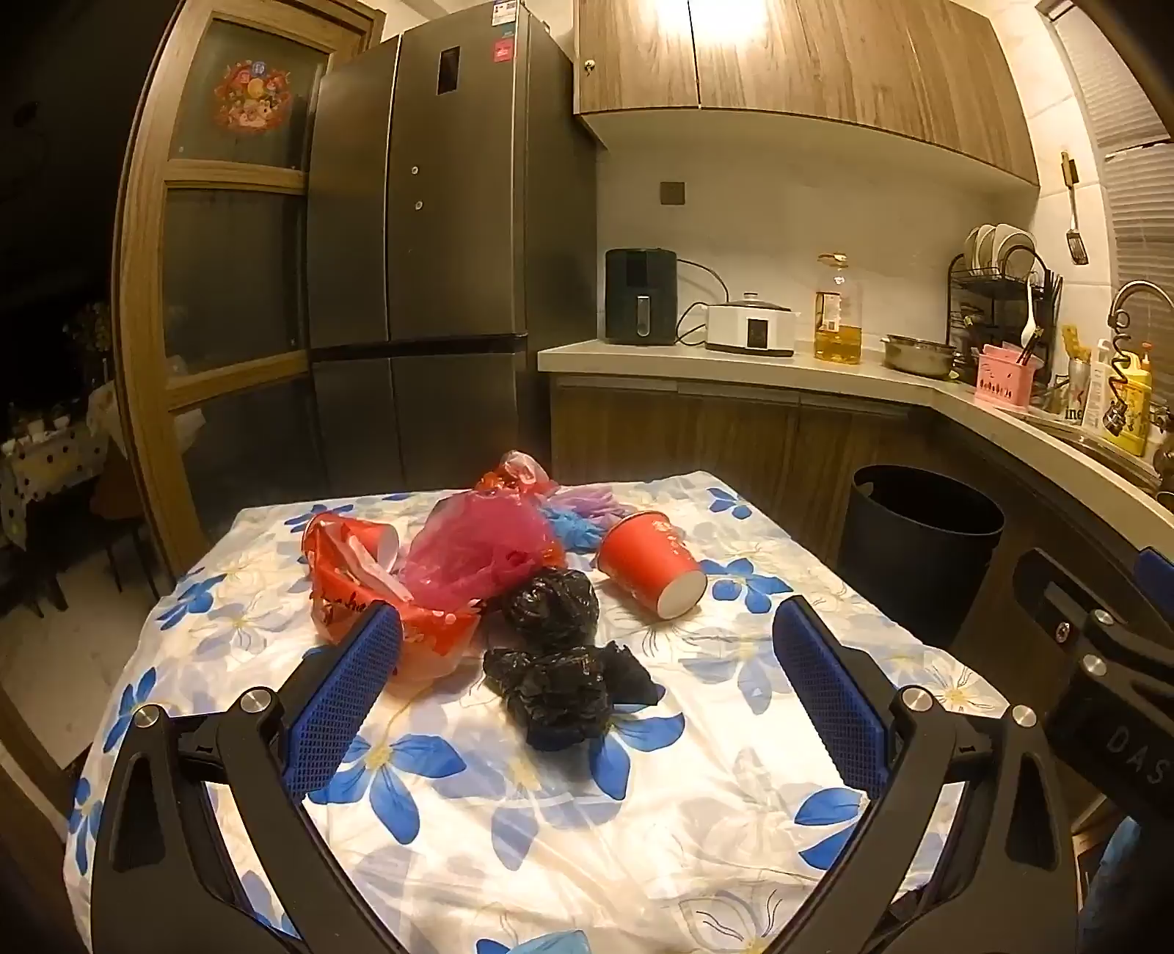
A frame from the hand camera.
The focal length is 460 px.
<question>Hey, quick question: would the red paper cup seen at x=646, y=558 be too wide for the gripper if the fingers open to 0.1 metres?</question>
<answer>no</answer>
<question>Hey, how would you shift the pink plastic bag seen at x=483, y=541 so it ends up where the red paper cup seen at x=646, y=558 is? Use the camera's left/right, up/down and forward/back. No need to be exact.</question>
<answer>right: 0.12 metres, then down: 0.02 metres, then forward: 0.05 metres</answer>
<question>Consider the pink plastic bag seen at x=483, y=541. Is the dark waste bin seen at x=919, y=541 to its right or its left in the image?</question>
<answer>right</answer>
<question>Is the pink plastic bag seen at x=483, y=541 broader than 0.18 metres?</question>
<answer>no</answer>
